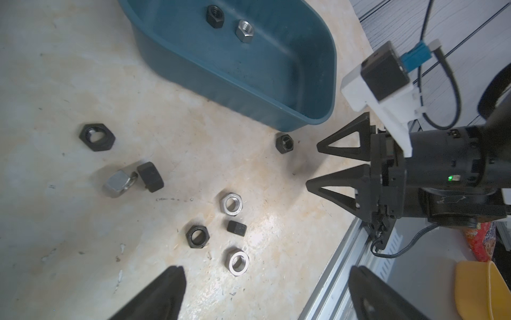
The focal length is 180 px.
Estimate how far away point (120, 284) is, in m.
0.153
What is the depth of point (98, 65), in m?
0.169
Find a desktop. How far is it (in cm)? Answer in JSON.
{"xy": [69, 83], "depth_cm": 15.7}
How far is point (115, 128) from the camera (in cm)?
16.8
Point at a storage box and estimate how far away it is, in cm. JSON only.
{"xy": [248, 91], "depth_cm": 17.5}
